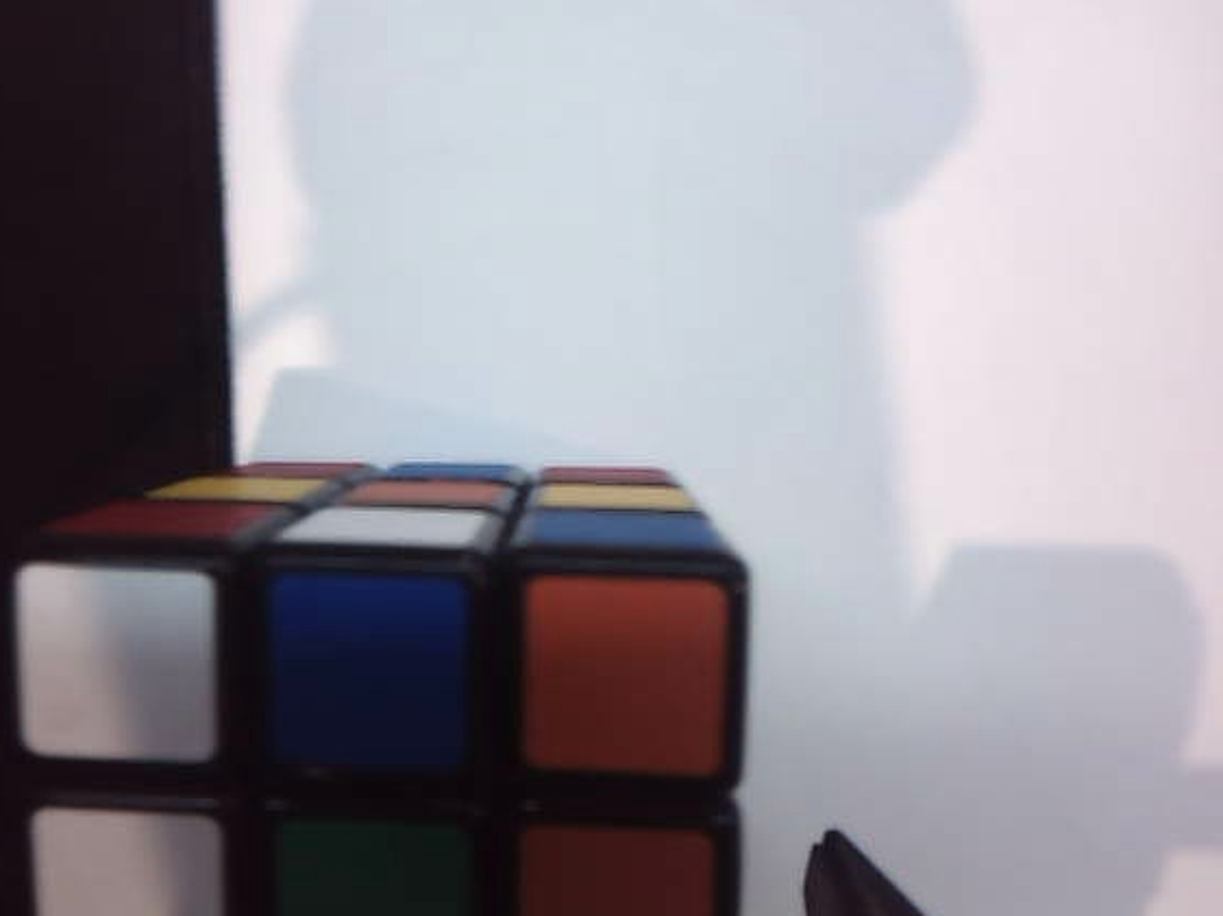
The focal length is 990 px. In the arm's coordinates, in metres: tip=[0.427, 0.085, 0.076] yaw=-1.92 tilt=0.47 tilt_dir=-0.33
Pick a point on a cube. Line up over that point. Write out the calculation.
Cube: at (379, 621)
Where the gripper would land: (446, 867)
Error right in the picture ≈ -0.003 m
Error up in the picture ≈ 0.029 m
Picture right, in the arm's axes = (cos(yaw), sin(yaw)) = (cos(-1.92), sin(-1.92)) = (-0.342, -0.940)
Picture up, in the arm's axes = (-sin(yaw), cos(yaw)) = (0.940, -0.342)
Move = error right × picture right + error up × picture up = -0.003 × (-0.342, -0.940) + 0.029 × (0.940, -0.342) = (0.028, -0.007) m
Goal = tip + move = (0.427, 0.085) + (0.028, -0.007) = (0.455, 0.078) m
Length of the move = √(0.028² + (-0.007)²) = 0.029 m
Lined up already (within 0.02 m)? 0.029 ≥ 0.02, so no
